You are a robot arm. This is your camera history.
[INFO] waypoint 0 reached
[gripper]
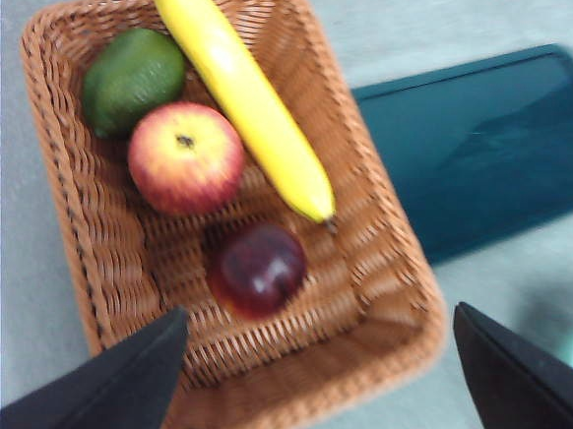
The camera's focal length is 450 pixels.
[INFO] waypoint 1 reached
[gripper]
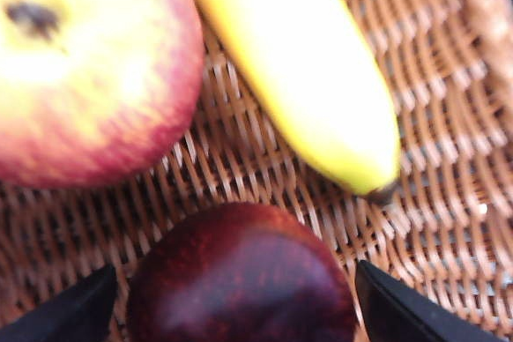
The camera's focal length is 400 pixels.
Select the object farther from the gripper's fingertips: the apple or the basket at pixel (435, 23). The basket
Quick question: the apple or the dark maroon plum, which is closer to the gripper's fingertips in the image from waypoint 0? The dark maroon plum
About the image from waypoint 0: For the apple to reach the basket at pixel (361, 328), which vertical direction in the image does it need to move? Down
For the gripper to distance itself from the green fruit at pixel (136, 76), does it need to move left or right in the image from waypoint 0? Right
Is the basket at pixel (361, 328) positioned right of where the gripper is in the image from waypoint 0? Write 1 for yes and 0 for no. 1
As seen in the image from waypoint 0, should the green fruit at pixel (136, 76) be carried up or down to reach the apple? Down
